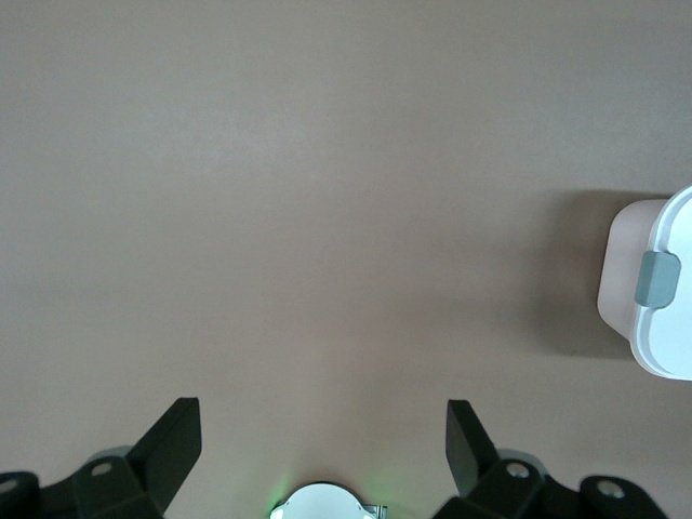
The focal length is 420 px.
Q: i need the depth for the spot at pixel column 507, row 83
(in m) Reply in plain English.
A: Somewhere near 0.592 metres.
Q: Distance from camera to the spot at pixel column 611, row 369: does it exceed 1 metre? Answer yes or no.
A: No
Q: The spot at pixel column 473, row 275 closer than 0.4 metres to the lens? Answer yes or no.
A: No
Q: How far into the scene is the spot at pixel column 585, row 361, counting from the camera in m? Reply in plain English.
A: 0.670 metres.
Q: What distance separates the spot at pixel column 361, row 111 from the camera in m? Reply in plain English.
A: About 0.608 metres.
